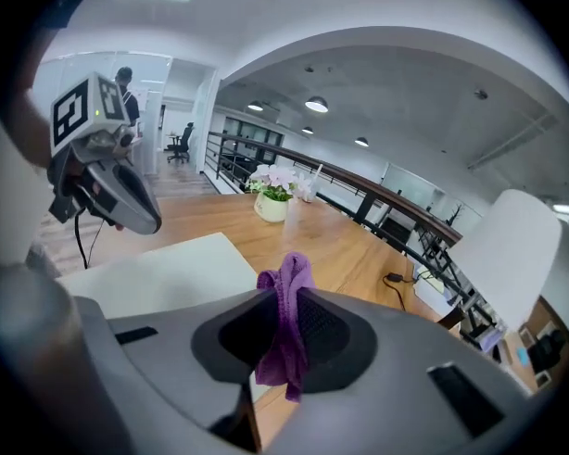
Which is farther out, the spot at pixel (306, 150) or the spot at pixel (189, 151)?
[1] the spot at pixel (306, 150)
[2] the spot at pixel (189, 151)
=> 1
For the spot at pixel (342, 232) and the spot at pixel (287, 310), how much farther from the camera is the first?
[1] 267 mm
[2] 490 mm
=> 2
the camera and the spot at pixel (325, 329) less than 30 mm apart?
[1] Yes
[2] No
=> 2
If you measured straight from the spot at pixel (383, 150) to the spot at pixel (287, 310) with a ruler, what would you get?
[1] 9823 mm
[2] 16221 mm
[3] 26787 mm
[4] 5948 mm
=> 4
Estimate depth: the spot at pixel (320, 215).
[1] 675 mm
[2] 315 mm
=> 1
